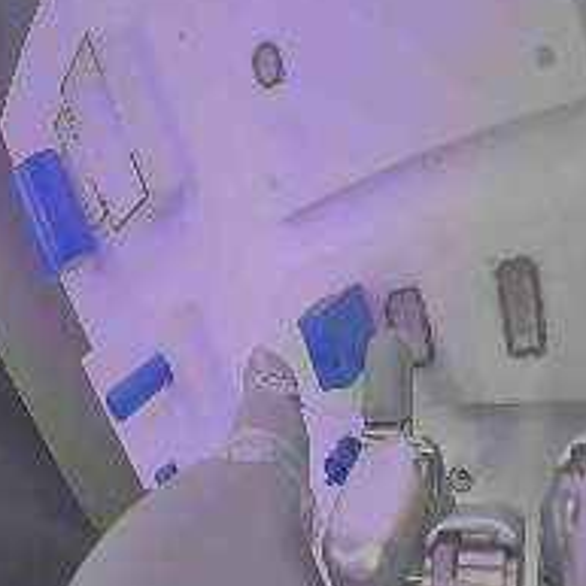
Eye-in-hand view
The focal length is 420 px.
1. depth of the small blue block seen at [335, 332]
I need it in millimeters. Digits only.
127
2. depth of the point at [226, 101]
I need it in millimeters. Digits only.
155
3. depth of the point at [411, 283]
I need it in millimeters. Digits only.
130
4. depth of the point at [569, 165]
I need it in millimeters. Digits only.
98
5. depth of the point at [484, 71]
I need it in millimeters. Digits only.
99
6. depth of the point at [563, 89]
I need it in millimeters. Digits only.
88
